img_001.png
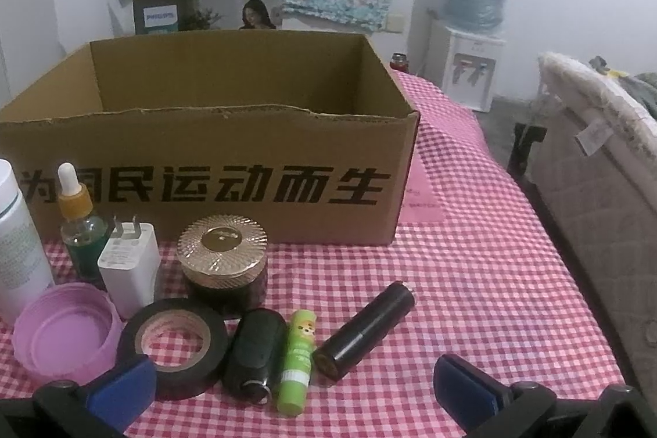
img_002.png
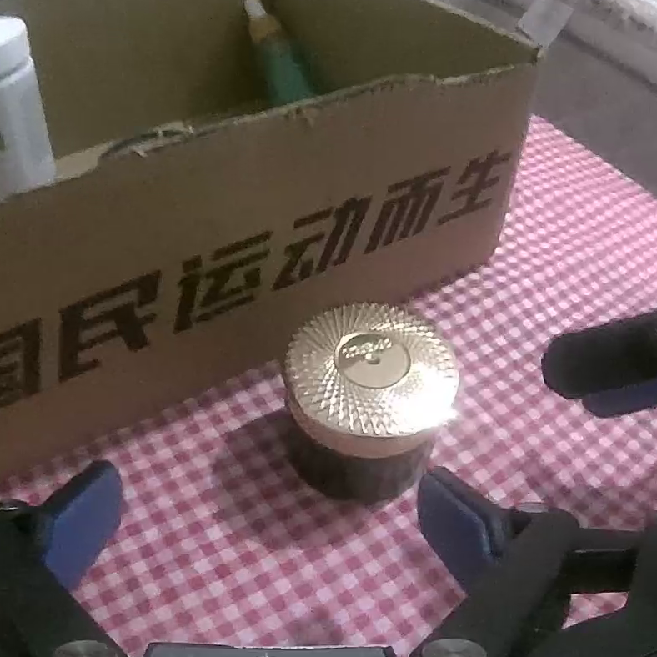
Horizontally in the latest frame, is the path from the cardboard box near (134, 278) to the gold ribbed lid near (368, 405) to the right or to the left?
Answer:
right
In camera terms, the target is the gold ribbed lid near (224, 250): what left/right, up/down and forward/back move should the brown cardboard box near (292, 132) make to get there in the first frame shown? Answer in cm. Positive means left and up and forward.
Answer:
(+4.0, -7.2, -0.5)
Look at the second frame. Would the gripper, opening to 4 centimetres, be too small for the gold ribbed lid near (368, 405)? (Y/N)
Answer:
Y.
